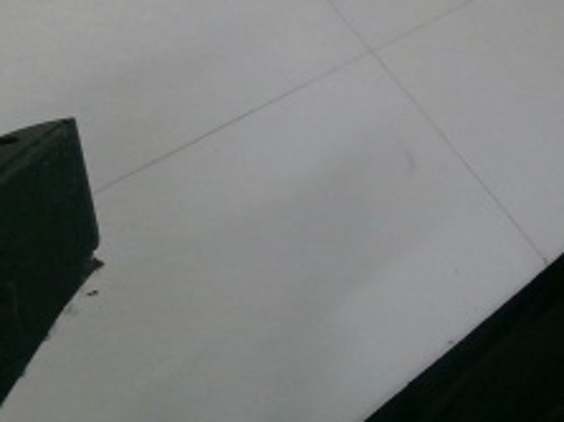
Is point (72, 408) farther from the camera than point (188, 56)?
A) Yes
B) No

B)

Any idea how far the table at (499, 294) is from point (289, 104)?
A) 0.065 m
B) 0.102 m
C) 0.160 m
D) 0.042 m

B)

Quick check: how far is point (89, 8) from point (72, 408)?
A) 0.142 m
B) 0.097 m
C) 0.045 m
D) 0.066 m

A)

